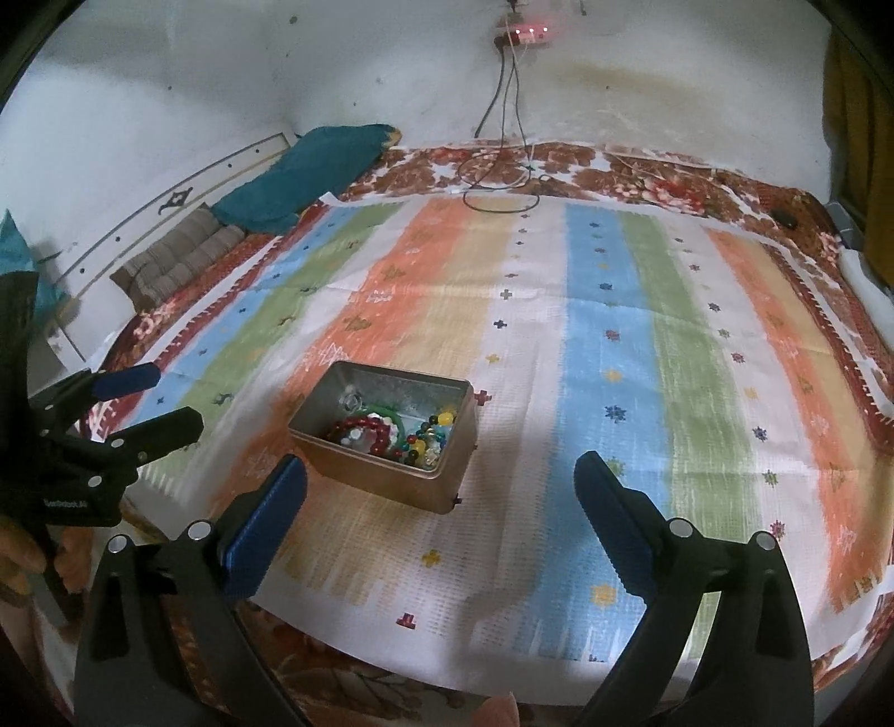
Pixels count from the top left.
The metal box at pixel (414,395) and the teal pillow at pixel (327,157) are 94.4cm apart.
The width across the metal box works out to 11.0cm.
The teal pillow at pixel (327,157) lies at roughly 88.4cm from the camera.
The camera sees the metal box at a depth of 31.6cm.
